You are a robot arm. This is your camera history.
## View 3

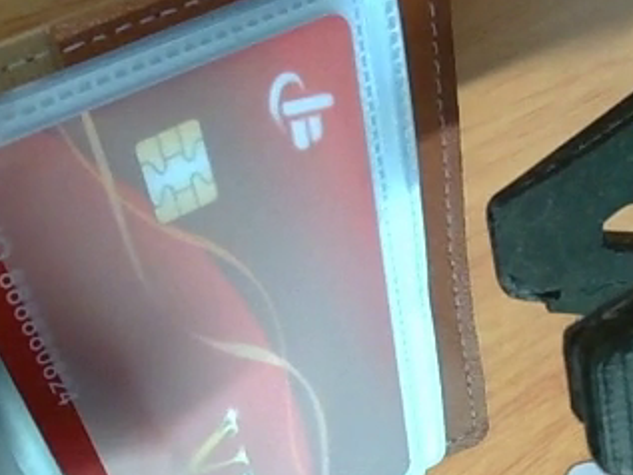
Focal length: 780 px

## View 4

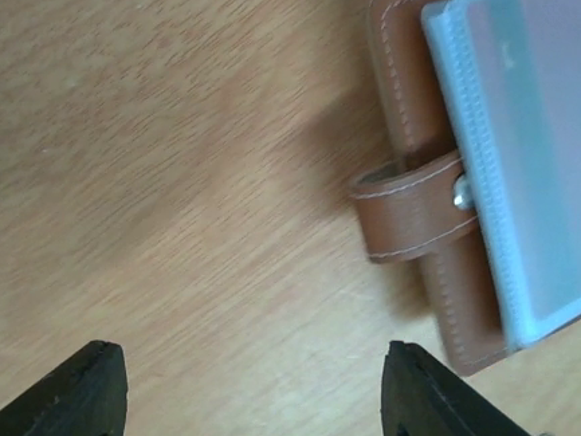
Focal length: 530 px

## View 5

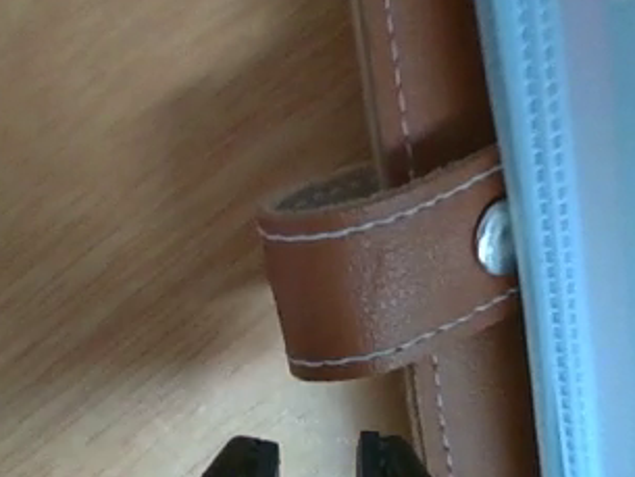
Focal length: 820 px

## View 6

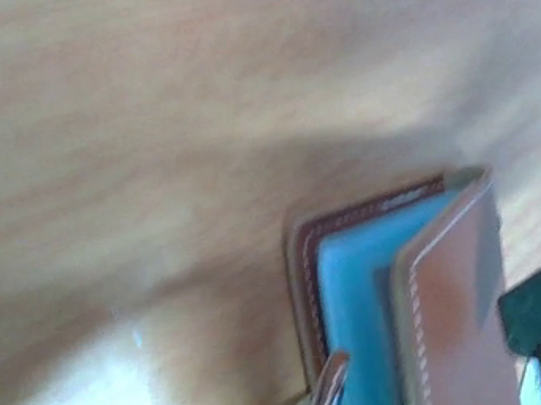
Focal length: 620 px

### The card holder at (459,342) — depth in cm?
15.3

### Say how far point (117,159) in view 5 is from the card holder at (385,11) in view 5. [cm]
3.8

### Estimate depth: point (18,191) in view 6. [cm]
10.5

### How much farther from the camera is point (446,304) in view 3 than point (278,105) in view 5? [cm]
4.1

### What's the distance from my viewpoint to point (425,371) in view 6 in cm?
13.9

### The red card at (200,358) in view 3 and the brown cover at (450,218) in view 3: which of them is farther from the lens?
brown cover

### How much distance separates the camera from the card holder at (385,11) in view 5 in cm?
8.8

